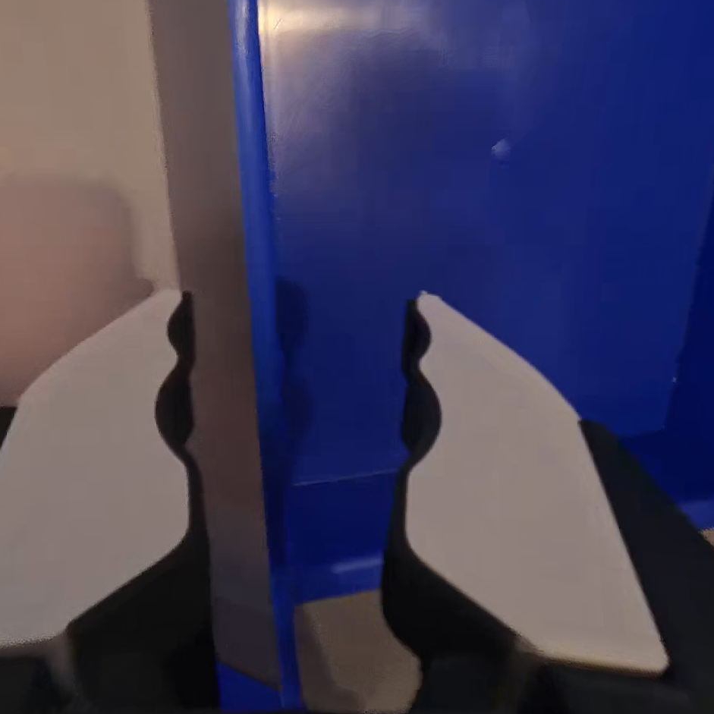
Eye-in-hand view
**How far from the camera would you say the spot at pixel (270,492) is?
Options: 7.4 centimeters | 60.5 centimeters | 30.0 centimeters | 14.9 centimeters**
14.9 centimeters

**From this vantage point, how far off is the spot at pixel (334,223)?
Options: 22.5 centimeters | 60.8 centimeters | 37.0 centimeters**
22.5 centimeters

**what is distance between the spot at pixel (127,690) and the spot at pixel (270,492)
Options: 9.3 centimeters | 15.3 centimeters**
9.3 centimeters

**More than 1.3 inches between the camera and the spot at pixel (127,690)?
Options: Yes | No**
Yes

